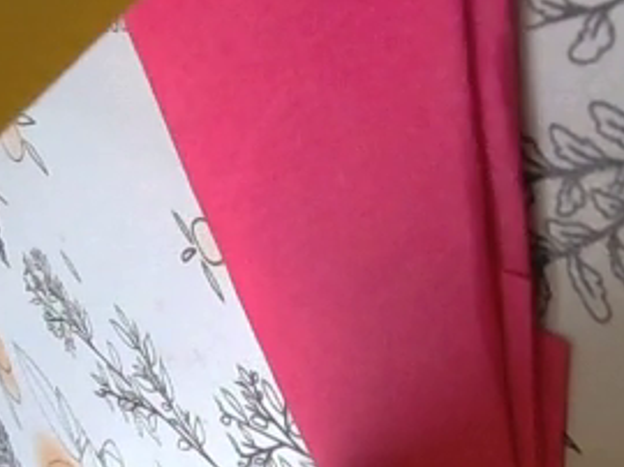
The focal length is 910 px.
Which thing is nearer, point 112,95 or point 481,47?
point 481,47

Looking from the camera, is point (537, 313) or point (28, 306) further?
point (28, 306)

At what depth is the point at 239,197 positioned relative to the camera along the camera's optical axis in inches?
3.39

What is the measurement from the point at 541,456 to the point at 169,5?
0.164ft

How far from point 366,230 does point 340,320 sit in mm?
11

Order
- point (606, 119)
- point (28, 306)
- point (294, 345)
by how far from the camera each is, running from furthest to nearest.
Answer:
point (28, 306) > point (294, 345) > point (606, 119)

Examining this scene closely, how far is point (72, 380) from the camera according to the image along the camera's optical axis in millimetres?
154

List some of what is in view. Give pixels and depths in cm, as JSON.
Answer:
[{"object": "paper", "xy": [366, 100], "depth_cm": 6.7}]

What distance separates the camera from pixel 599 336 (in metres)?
0.061

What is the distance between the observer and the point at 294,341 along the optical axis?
8.8 cm

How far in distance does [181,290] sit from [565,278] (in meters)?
0.058

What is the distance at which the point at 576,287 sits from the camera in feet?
0.199

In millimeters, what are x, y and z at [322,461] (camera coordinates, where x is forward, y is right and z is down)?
(93, 1, 23)

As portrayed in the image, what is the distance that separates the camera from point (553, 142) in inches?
2.27

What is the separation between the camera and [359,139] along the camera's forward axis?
0.069m

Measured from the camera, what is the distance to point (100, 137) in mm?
111

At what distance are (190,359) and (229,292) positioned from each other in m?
0.019

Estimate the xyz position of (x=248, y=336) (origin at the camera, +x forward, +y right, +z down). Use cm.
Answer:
(10.0, -0.7, 1.1)
